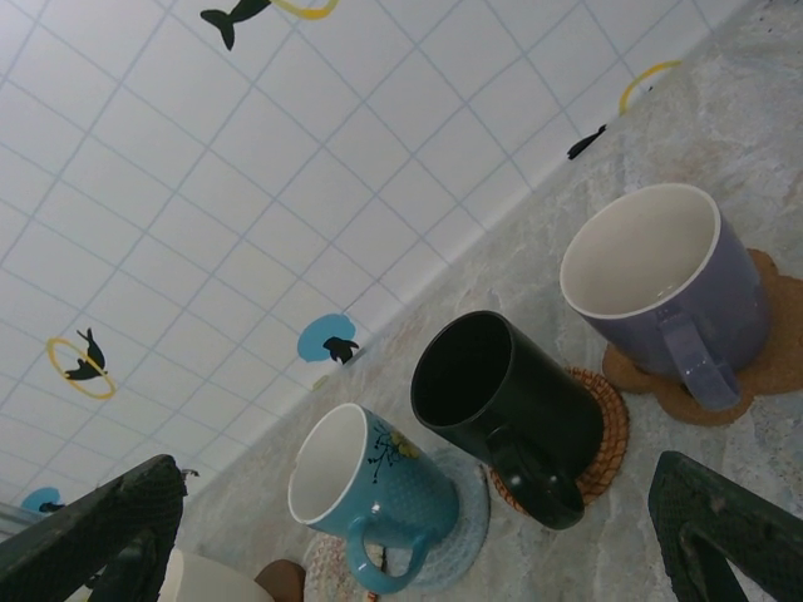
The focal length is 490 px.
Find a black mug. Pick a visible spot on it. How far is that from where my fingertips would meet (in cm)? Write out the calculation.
Where the fingertips would meet: pixel (416, 481), depth ≈ 9.5 cm
Black mug: pixel (502, 401), depth ≈ 26.0 cm
Ahead = object depth - fingertip depth = 26.0 - 9.5 = 16.5 cm
Right of the fingertips ≈ 4.9 cm
Down from the fingertips ≈ 1.8 cm
Straight-line distance = √(ahead² + right² + down²) = √(16.5² + 4.9² + 1.8²) = 17.3 cm
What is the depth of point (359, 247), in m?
0.582
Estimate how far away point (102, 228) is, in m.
0.532
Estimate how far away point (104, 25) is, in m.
0.432
